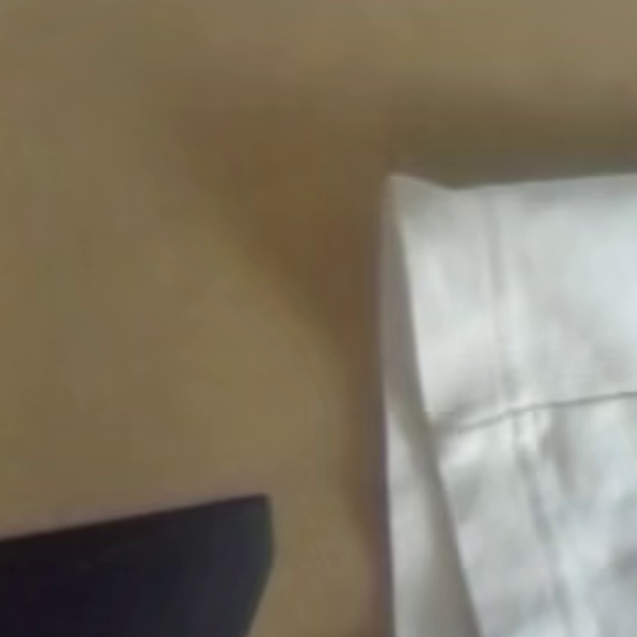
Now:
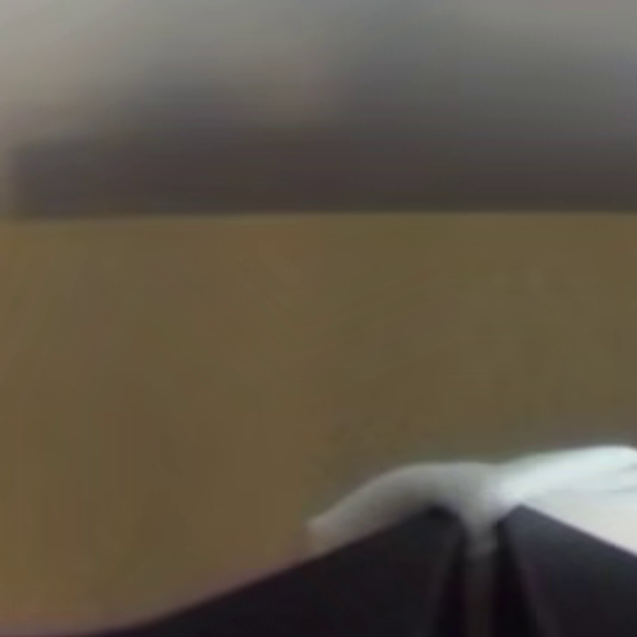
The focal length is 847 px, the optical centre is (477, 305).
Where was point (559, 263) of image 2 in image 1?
out of view
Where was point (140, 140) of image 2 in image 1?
out of view
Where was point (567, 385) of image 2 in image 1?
out of view
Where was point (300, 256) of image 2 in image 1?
out of view
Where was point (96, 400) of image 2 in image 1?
out of view
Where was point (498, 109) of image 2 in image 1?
out of view
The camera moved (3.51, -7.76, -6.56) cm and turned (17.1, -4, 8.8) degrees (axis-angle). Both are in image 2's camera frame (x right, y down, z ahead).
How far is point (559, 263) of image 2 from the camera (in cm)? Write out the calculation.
In image 1: out of view, so can't triangulate
Depth ≈ 35.6 cm
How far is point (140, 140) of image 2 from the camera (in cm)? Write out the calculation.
In image 1: out of view, so can't triangulate
Depth ≈ 50.6 cm
